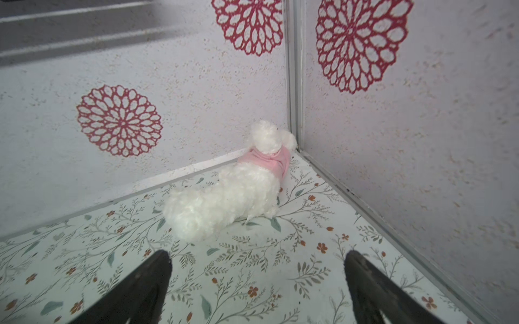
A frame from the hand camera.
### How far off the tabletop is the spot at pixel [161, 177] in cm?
The spot at pixel [161, 177] is 0.0 cm above the tabletop.

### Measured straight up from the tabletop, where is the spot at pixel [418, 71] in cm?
Measured up from the tabletop, the spot at pixel [418, 71] is at 22.0 cm.

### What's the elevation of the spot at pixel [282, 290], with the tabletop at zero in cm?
Measured up from the tabletop, the spot at pixel [282, 290] is at 0.0 cm.

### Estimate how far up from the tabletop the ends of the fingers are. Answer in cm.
To bring its tips level with the tabletop, the hand must descend 20.4 cm.

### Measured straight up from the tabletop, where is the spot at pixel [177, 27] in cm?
Measured up from the tabletop, the spot at pixel [177, 27] is at 32.3 cm.

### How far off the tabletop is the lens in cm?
The lens's height over the tabletop is 29.8 cm.

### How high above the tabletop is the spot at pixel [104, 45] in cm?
Relative to the tabletop, the height of the spot at pixel [104, 45] is 31.3 cm.

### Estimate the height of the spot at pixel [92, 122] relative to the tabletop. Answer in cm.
Relative to the tabletop, the height of the spot at pixel [92, 122] is 18.1 cm.

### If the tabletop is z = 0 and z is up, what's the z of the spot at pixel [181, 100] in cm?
The spot at pixel [181, 100] is 18.1 cm above the tabletop.

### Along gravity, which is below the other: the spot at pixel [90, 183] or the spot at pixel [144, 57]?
Of the spot at pixel [90, 183] and the spot at pixel [144, 57], the spot at pixel [90, 183] is lower.

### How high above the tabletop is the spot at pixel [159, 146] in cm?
Measured up from the tabletop, the spot at pixel [159, 146] is at 8.2 cm.

